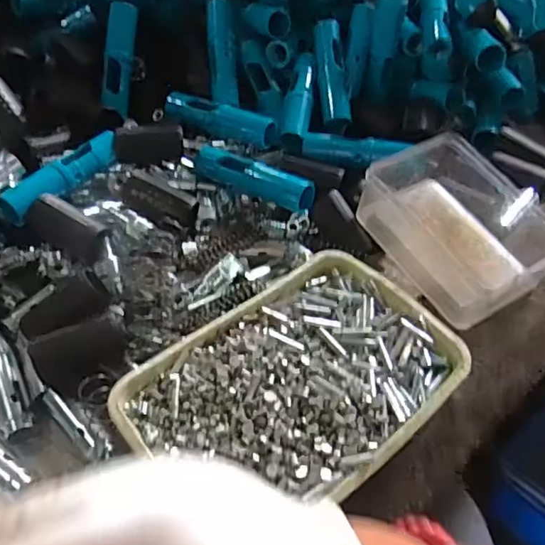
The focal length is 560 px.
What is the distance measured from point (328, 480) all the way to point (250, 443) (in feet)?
0.16

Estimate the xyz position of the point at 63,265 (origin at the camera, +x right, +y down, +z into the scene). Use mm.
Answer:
(-175, -6, 474)

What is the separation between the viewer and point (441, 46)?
58.2 cm

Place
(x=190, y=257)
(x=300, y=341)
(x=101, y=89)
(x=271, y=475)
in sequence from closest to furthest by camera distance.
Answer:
(x=271, y=475), (x=300, y=341), (x=190, y=257), (x=101, y=89)

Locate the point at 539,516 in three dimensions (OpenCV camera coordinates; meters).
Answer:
(0.289, 0.263, 0.604)

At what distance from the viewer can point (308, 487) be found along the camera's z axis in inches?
12.22

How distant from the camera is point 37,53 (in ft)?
2.00

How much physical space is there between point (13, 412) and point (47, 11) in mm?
467

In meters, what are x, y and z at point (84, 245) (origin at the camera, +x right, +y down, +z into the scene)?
(-0.154, -0.022, 0.465)

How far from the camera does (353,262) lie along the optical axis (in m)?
0.42

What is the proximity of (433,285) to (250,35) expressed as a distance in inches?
13.64

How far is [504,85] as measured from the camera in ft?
1.95

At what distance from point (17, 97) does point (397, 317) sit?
417mm

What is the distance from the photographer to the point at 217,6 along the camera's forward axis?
60.9 centimetres

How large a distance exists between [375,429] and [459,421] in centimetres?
8.9

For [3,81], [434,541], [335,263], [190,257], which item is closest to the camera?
[434,541]

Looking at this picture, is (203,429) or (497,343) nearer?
(203,429)

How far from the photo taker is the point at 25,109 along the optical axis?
54.7cm

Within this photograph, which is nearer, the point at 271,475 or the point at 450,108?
the point at 271,475

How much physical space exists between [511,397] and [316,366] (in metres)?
0.17

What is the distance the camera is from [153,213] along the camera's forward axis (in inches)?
18.72

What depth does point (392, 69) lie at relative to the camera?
0.62m

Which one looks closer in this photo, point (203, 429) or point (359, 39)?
point (203, 429)
